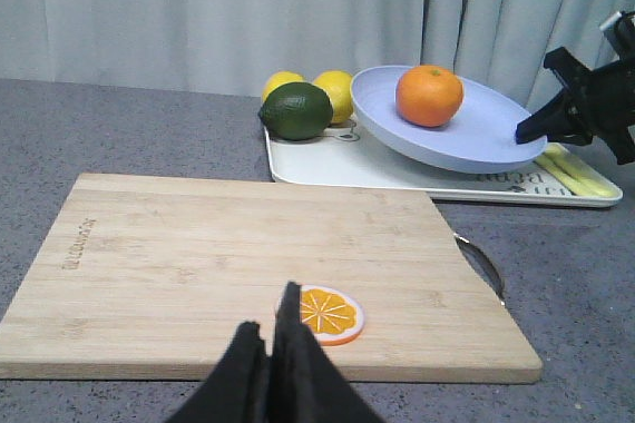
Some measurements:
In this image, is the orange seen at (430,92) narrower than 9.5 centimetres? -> Yes
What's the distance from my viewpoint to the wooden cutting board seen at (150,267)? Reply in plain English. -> The depth of the wooden cutting board seen at (150,267) is 38.7 centimetres.
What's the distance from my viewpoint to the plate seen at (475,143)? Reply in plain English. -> The picture puts the plate seen at (475,143) at a depth of 62.5 centimetres.
